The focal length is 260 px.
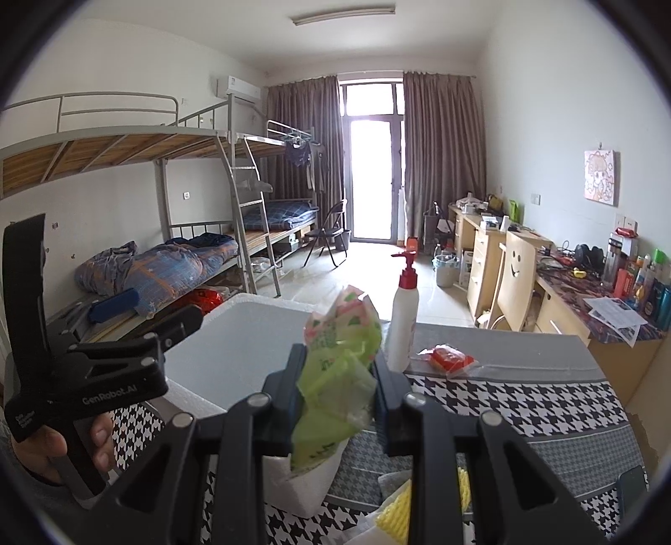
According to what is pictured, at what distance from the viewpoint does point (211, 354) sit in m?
0.252

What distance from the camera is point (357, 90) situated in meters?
3.111

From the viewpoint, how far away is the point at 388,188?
361.4 centimetres

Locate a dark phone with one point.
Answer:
(629, 482)

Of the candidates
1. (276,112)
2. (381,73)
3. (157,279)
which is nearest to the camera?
(157,279)

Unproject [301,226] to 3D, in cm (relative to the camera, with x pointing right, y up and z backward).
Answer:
(-46.3, 78.5, -333.5)

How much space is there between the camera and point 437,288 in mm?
2440

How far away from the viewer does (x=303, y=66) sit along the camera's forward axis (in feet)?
9.730

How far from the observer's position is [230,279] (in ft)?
8.065

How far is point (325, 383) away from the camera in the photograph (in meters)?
0.081

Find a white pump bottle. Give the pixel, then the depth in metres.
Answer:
(402, 331), 0.364 metres

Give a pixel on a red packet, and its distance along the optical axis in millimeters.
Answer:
(451, 359), 386 millimeters

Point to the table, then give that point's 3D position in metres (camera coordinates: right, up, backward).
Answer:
(524, 403), at (0.298, -0.186, -0.295)

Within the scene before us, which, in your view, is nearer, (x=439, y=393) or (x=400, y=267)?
(x=439, y=393)

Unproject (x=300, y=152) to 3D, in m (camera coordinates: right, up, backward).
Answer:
(-0.415, 1.561, -2.717)

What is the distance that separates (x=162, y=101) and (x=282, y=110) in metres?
2.110

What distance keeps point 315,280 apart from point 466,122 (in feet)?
9.981

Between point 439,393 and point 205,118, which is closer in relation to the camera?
point 439,393

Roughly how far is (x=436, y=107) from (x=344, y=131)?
4.678 ft

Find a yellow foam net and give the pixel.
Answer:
(398, 516)

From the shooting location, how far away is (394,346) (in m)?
0.379

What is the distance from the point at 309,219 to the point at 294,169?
0.924 metres

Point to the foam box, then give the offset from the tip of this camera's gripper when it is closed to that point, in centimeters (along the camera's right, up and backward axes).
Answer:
(235,310), offset (-12.2, 0.7, -16.1)
